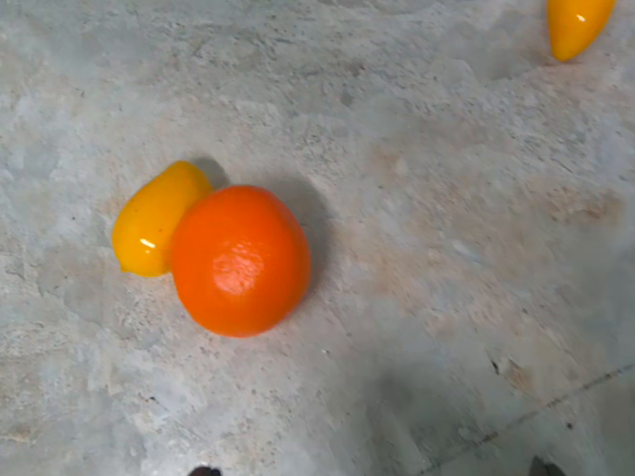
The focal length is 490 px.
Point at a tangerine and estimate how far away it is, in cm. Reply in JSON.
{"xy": [238, 258], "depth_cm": 14.2}
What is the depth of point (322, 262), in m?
0.17
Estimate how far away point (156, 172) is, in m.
0.18
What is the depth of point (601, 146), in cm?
17.8
